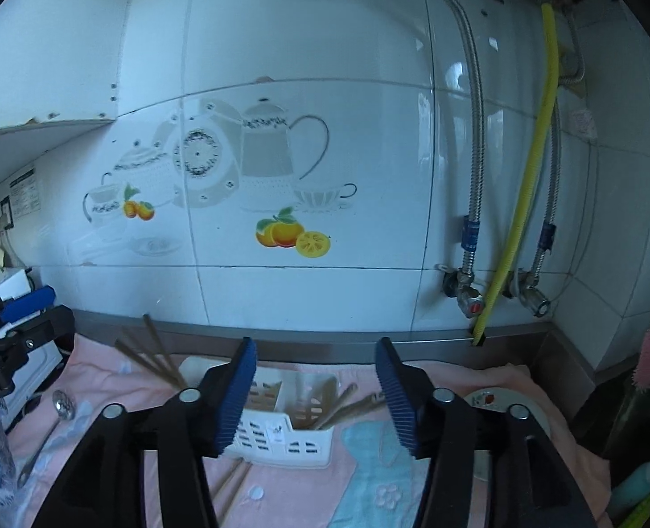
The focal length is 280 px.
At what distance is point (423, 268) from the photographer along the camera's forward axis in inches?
14.81

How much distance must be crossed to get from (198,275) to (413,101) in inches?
15.36

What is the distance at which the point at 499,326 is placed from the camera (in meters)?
0.413

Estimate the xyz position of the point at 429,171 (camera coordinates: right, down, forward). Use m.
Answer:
(0.135, -0.120, 0.324)

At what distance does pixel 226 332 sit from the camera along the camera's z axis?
413 mm

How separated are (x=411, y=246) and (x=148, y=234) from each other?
0.393 meters

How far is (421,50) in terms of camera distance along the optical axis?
258mm

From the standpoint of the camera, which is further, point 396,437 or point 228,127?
point 396,437

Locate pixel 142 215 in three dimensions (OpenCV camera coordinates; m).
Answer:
(-0.277, -0.077, 0.349)

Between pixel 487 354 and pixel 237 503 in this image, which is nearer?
pixel 237 503

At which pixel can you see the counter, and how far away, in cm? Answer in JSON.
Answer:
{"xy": [297, 497], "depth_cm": 25.7}

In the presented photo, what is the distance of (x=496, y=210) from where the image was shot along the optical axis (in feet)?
1.106

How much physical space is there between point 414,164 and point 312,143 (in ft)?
0.427

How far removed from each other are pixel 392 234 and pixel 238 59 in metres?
0.313

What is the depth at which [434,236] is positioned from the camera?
1.173ft

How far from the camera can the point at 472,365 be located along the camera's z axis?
0.410 meters

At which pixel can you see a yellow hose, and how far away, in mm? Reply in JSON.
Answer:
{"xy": [521, 203], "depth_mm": 285}

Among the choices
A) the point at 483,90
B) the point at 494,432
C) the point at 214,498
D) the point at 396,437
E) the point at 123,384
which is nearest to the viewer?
the point at 494,432

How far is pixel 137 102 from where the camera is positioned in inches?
10.99
